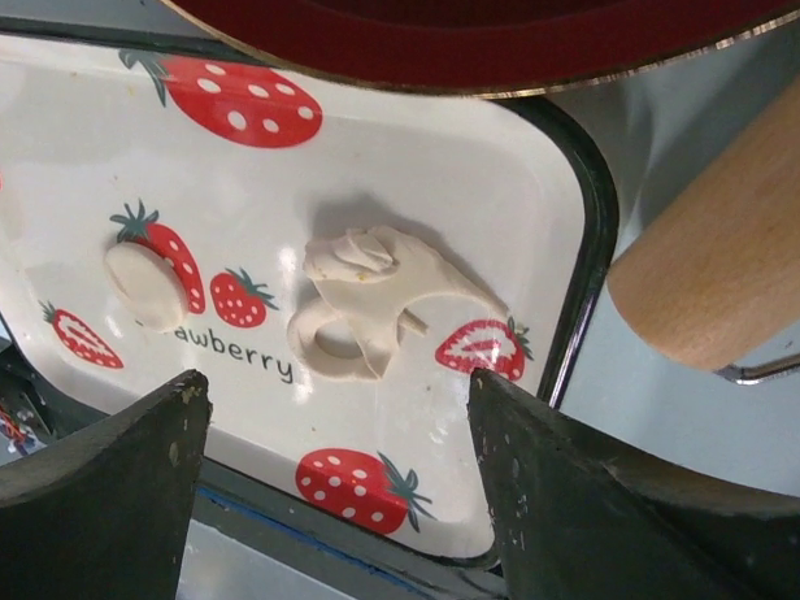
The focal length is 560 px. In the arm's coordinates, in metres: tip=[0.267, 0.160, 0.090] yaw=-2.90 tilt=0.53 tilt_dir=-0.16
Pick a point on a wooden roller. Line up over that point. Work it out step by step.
Wooden roller: at (765, 239)
Spot straight below the gripper: (436, 247)
Error right in the picture: about 0.083 m
Error up in the picture: about 0.044 m
Picture right, in the arm's axes = (cos(yaw), sin(yaw)) = (cos(-2.90), sin(-2.90)) = (-0.971, -0.239)
Picture up, in the arm's axes = (-sin(yaw), cos(yaw)) = (0.239, -0.971)
Move = error right * picture right + error up * picture up = 0.083 * (-0.971, -0.239) + 0.044 * (0.239, -0.971) = (-0.070, -0.063) m
New position = tip + move = (0.267, 0.160) + (-0.070, -0.063) = (0.197, 0.097) m
Length of the move = sqrt((-0.070)^2 + (-0.063)^2) = 0.094 m
Lined up before moving (within 0.02 m)? 0.094 >= 0.02, so no
